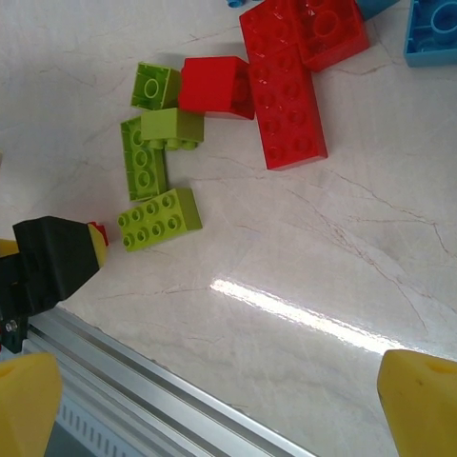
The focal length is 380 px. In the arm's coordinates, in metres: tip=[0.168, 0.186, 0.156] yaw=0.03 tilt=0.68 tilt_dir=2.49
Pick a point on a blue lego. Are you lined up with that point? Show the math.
Blue lego: pixel (449, 32)
Going straight down, the gripper lands at: (352, 277)
Gap right in the picture ≈ 0.047 m
Gap up in the picture ≈ 0.118 m
Picture right, in the arm's axes = (cos(yaw), sin(yaw)) = (cos(0.03), sin(0.03)) = (1.000, 0.030)
Picture up, in the arm's axes = (-sin(yaw), cos(yaw)) = (-0.030, 1.000)
Move = gap right * picture right + gap up * picture up = 0.047 * (1.000, 0.030) + 0.118 * (-0.030, 1.000) = (0.043, 0.119) m
New position = tip + move = (0.168, 0.186) + (0.043, 0.119) = (0.211, 0.305) m
Distance to move = sqrt(0.043^2 + 0.119^2) = 0.127 m
Lined up (within 0.02 m)? 0.127 >= 0.02, so no
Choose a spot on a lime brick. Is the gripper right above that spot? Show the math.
Lime brick: pixel (164, 218)
Going straight down, the gripper lands at: (352, 277)
Gap right in the picture ≈ -0.127 m
Gap up in the picture ≈ 0.035 m
Picture right, in the arm's axes = (cos(yaw), sin(yaw)) = (cos(0.03), sin(0.03)) = (1.000, 0.030)
Picture up, in the arm's axes = (-sin(yaw), cos(yaw)) = (-0.030, 1.000)
Move = gap right * picture right + gap up * picture up = -0.127 * (1.000, 0.030) + 0.035 * (-0.030, 1.000) = (-0.128, 0.031) m
New position = tip + move = (0.168, 0.186) + (-0.128, 0.031) = (0.040, 0.217) m
Distance to move = sqrt((-0.128)^2 + 0.031^2) = 0.132 m
Lined up (within 0.02 m)? 0.132 >= 0.02, so no
